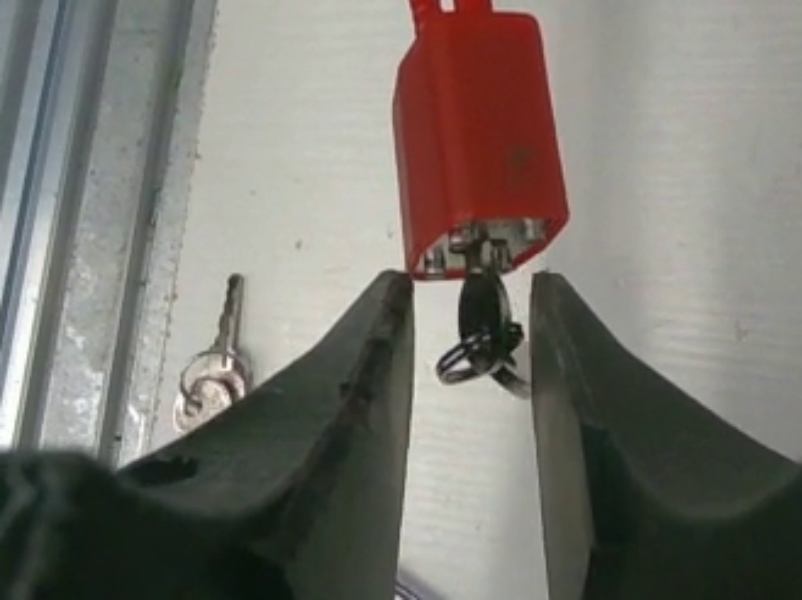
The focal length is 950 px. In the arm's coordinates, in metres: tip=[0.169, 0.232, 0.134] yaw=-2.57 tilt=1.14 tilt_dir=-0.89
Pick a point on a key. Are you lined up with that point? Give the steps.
Key: pixel (215, 381)
Where the gripper would land if lowered straight down: (472, 294)
Error right in the picture ≈ -0.107 m
Error up in the picture ≈ -0.008 m
Picture right, in the arm's axes = (cos(yaw), sin(yaw)) = (cos(-2.57), sin(-2.57)) = (-0.841, -0.541)
Picture up, in the arm's axes = (-sin(yaw), cos(yaw)) = (0.541, -0.841)
Move = error right × picture right + error up × picture up = -0.107 × (-0.841, -0.541) + (-0.008) × (0.541, -0.841) = (0.086, 0.065) m
New position = tip + move = (0.169, 0.232) + (0.086, 0.065) = (0.255, 0.297) m
Length of the move = √(0.086² + 0.065²) = 0.108 m
Lined up (within 0.02 m)? 0.108 ≥ 0.02, so no
